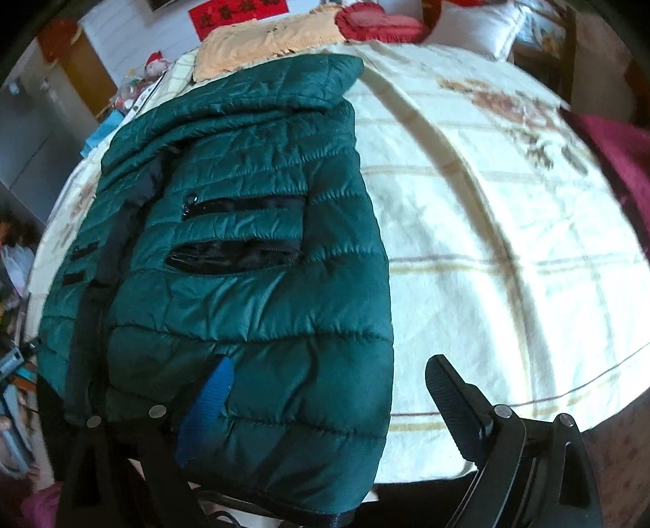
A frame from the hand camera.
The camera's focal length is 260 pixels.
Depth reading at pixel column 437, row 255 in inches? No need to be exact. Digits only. 6
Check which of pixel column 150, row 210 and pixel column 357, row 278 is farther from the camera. pixel column 150, row 210
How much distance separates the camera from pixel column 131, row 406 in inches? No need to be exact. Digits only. 4
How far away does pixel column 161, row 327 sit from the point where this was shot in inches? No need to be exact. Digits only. 6
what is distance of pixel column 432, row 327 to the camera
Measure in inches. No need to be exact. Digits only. 5
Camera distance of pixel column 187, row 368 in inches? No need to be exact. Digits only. 5
